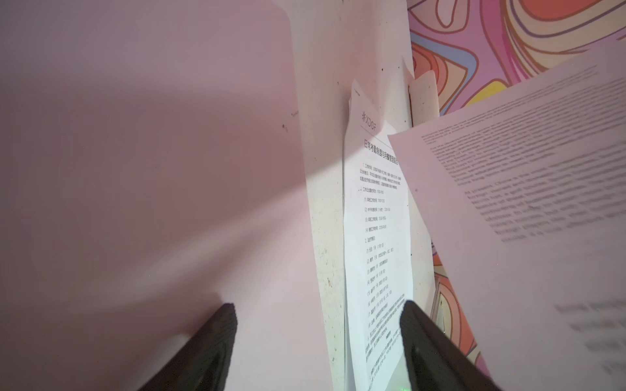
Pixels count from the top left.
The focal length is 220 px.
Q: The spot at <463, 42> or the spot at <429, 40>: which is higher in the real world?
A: spot at <463, 42>
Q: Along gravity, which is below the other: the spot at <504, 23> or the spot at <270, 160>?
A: spot at <270, 160>
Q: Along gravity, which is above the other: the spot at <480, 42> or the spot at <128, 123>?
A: spot at <480, 42>
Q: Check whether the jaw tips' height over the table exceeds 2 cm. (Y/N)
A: Y
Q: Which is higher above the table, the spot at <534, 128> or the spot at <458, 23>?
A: spot at <534, 128>
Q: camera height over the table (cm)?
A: 9.2
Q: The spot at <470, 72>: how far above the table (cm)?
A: 9.6
